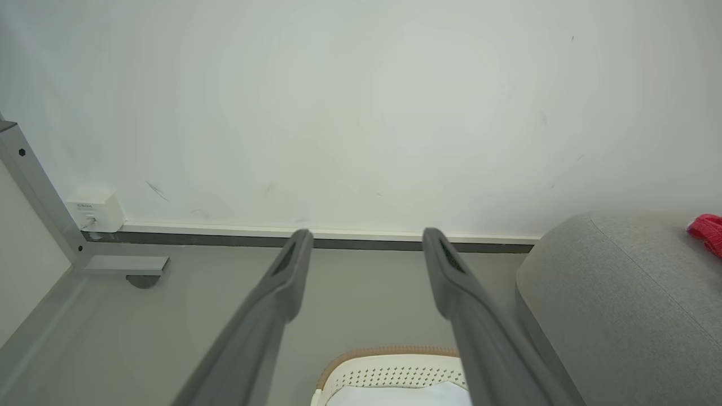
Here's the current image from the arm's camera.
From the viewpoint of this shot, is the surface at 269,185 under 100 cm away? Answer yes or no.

yes

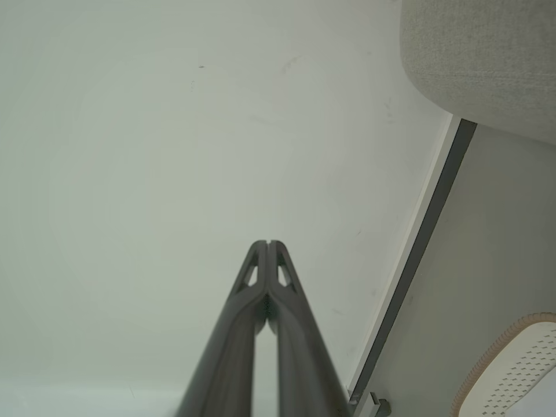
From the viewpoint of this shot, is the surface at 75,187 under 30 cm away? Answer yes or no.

no

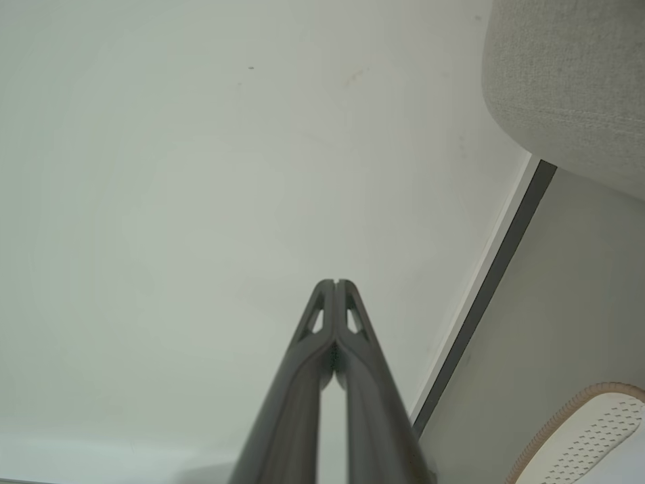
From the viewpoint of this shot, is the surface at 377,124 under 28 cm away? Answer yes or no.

no

